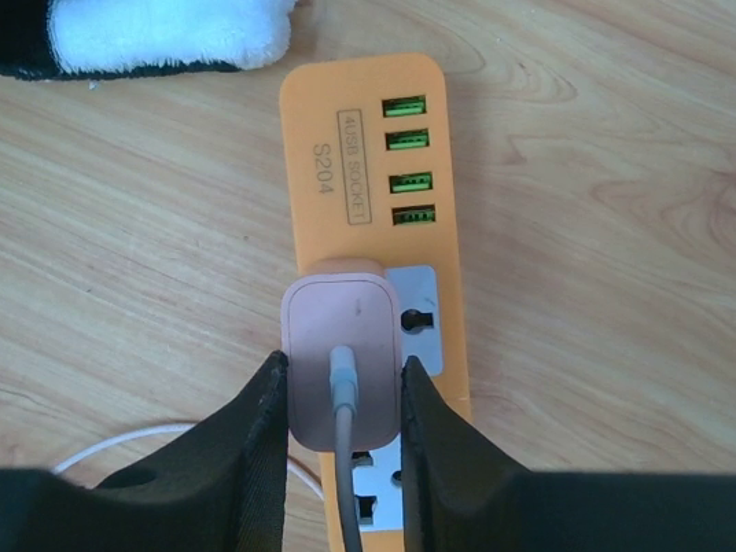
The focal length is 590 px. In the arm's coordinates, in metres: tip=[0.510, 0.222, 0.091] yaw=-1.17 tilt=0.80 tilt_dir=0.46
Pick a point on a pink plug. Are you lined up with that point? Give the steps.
Pink plug: at (339, 319)
Where the gripper would land if lowered straight down: (350, 368)
Gap right in the picture: about -0.001 m
Gap up in the picture: about 0.013 m
Picture right, in the arm's axes = (cos(yaw), sin(yaw)) = (cos(-1.17), sin(-1.17)) = (0.390, -0.921)
Picture up, in the arm's axes = (-sin(yaw), cos(yaw)) = (0.921, 0.390)
Move = gap right * picture right + gap up * picture up = -0.001 * (0.390, -0.921) + 0.013 * (0.921, 0.390) = (0.012, 0.006) m
New position = tip + move = (0.510, 0.222) + (0.012, 0.006) = (0.522, 0.228) m
Distance to move = sqrt(0.012^2 + 0.006^2) = 0.013 m
Lined up (within 0.02 m)? 0.013 < 0.02, so yes
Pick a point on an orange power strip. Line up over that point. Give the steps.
Orange power strip: at (367, 198)
Where the gripper would land if lowered straight down: (350, 368)
Gap right in the picture: about 0.002 m
Gap up in the picture: about 0.044 m
Picture right, in the arm's axes = (cos(yaw), sin(yaw)) = (cos(-1.17), sin(-1.17)) = (0.390, -0.921)
Picture up, in the arm's axes = (-sin(yaw), cos(yaw)) = (0.921, 0.390)
Move = gap right * picture right + gap up * picture up = 0.002 * (0.390, -0.921) + 0.044 * (0.921, 0.390) = (0.041, 0.015) m
New position = tip + move = (0.510, 0.222) + (0.041, 0.015) = (0.551, 0.237) m
Distance to move = sqrt(0.041^2 + 0.015^2) = 0.044 m
Lined up to begin with (within 0.02 m)? 0.044 >= 0.02, so no
